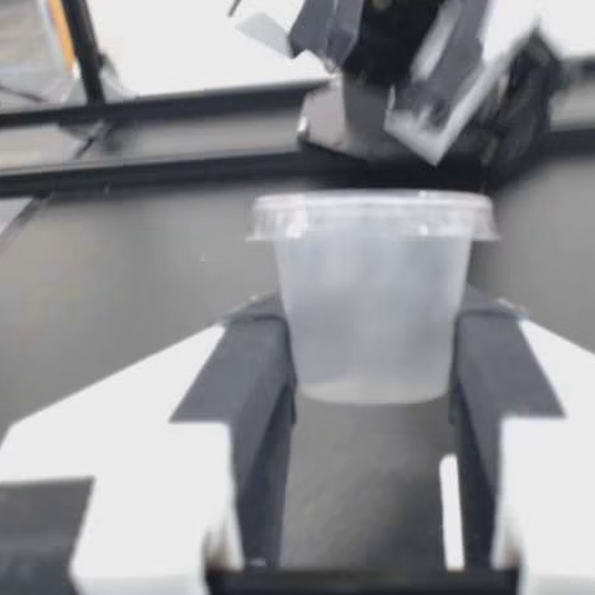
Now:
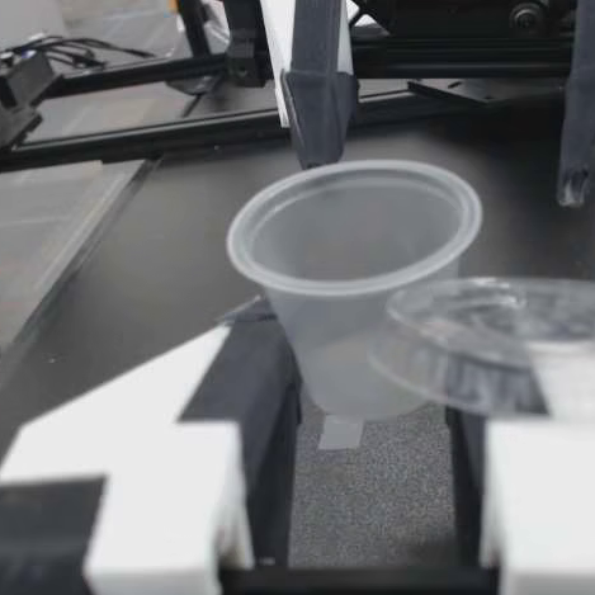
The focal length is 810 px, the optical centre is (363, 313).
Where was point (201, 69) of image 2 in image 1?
[95, 115]
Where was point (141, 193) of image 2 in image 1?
[27, 230]
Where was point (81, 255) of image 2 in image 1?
out of view
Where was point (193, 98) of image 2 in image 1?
[84, 143]
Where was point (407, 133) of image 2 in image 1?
[296, 184]
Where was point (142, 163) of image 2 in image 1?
[29, 201]
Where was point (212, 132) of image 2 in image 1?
[105, 174]
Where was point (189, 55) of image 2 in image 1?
[83, 101]
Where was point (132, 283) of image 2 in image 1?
[16, 312]
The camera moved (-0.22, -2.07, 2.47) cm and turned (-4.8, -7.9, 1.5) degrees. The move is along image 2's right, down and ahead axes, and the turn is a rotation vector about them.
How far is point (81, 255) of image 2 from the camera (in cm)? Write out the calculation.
Match in image 1: out of view, so can't triangulate
Depth ≈ 55.4 cm
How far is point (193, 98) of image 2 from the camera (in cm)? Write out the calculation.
Match in image 1: (84, 143)
Lens distortion: small
With the camera's turn undone = (84, 143) rotated by (4.8, 7.9, -1.5) degrees = (195, 84)
Shift in y = 84 - 98 = -14 px
Pixels from centre = 84 - 313 = -229 px
Depth = (focal length · move down - pixels from centre · move ahead) / shift = (810 · (-2.07) - (-229) · 2.47) / (-14) = (-1676.7 - (-565.63)) / (-14) = -1111.07 / (-14) = 79.4 cm
